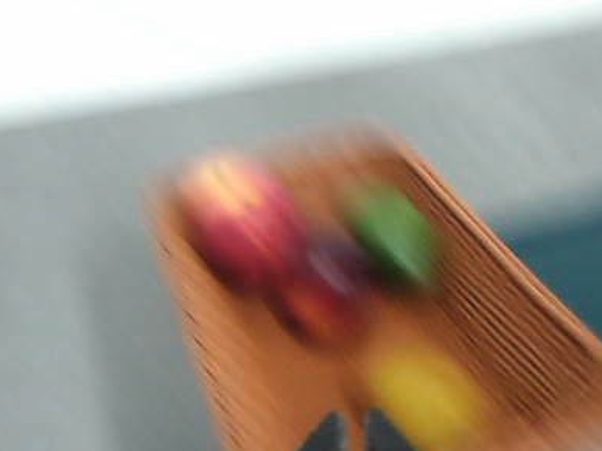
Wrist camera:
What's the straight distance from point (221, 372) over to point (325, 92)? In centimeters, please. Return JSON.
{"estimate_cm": 48.3}
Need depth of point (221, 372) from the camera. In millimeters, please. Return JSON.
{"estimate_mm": 363}
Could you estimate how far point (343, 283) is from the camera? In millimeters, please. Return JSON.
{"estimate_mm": 409}
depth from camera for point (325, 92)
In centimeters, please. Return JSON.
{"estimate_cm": 78.6}
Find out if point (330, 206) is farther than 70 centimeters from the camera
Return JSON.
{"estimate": false}
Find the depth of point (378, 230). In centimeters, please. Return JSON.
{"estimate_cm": 45.9}
